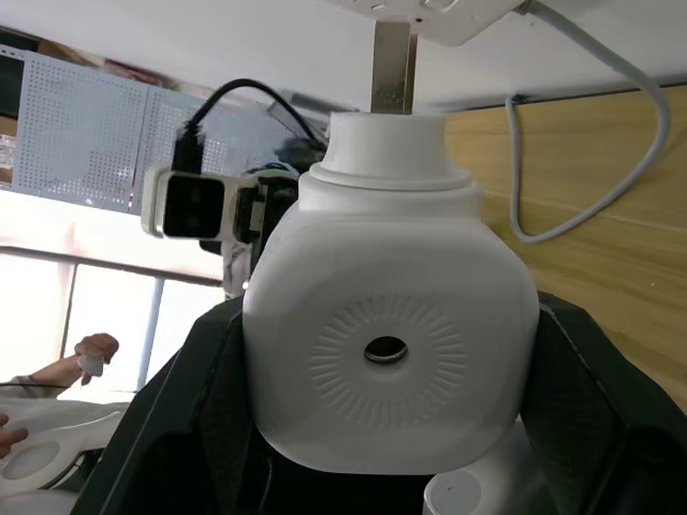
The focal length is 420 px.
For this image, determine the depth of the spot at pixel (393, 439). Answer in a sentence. Judging by eye, the spot at pixel (393, 439) is 8.7 centimetres from the camera.
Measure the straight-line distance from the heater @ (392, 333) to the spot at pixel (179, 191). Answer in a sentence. The 3D distance between the heater @ (392, 333) and the spot at pixel (179, 191) comes to 21.2 centimetres.
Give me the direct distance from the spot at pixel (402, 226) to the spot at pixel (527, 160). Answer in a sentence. Taking depth into account, the spot at pixel (402, 226) and the spot at pixel (527, 160) are 41.3 centimetres apart.
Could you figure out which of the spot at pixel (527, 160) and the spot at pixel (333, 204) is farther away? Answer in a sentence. Of the two, the spot at pixel (527, 160) and the spot at pixel (333, 204), the farther is the spot at pixel (527, 160).
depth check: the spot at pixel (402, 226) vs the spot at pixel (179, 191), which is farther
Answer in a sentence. Between the spot at pixel (402, 226) and the spot at pixel (179, 191), the object deeper in the scene is the spot at pixel (179, 191).
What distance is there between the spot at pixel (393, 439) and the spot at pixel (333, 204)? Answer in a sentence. The spot at pixel (393, 439) and the spot at pixel (333, 204) sit about 5.0 centimetres from each other.
